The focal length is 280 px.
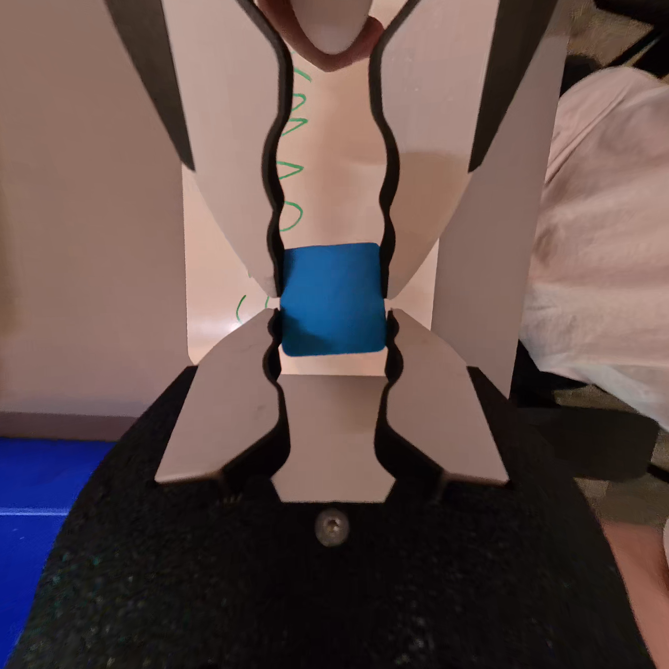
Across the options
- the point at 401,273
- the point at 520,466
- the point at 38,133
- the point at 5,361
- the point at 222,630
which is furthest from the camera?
the point at 5,361

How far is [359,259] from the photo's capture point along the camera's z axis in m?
0.126

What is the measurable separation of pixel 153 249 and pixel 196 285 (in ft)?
0.154

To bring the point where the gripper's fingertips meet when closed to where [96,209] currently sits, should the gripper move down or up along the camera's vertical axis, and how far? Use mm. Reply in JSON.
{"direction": "up", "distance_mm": 96}

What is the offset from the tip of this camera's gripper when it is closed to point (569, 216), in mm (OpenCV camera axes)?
(232, -105, 133)

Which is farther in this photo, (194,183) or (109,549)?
(194,183)

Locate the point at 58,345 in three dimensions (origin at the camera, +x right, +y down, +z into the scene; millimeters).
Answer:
(-250, 10, 254)

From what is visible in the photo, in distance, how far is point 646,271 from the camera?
0.225 metres

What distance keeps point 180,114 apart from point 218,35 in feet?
0.069

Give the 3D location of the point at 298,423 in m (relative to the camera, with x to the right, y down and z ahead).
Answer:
(-0.037, 0.090, 0.283)

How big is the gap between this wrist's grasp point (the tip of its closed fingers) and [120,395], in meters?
0.245

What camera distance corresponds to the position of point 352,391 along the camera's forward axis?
28.2cm

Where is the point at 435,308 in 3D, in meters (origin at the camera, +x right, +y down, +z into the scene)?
(0.099, -0.025, 0.276)

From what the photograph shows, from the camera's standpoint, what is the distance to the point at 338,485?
11.67 inches

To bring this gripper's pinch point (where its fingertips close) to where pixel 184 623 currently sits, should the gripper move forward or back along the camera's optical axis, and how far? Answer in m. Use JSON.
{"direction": "back", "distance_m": 0.104}

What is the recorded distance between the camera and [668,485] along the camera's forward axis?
1257 millimetres

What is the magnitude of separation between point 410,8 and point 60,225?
30.7cm

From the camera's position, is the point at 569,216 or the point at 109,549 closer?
the point at 109,549

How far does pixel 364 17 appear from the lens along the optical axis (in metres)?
0.083

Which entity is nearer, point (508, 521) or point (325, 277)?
point (508, 521)

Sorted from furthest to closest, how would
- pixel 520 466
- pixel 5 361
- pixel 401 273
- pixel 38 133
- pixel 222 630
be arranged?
pixel 5 361
pixel 38 133
pixel 401 273
pixel 520 466
pixel 222 630

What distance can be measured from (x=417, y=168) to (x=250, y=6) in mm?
55

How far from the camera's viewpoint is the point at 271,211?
0.094 meters

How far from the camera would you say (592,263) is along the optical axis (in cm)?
26.0

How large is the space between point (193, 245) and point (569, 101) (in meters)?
0.429

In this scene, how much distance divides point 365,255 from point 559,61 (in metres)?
0.305

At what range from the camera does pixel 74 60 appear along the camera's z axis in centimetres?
22.2
